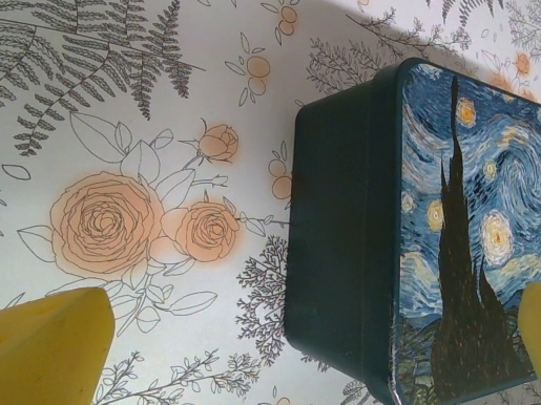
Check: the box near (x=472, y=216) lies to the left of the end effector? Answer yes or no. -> no
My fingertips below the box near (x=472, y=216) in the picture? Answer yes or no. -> yes
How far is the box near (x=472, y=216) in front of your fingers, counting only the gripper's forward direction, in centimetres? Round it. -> 7 centimetres
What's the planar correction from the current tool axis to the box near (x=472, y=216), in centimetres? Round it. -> 6 centimetres right and 2 centimetres down
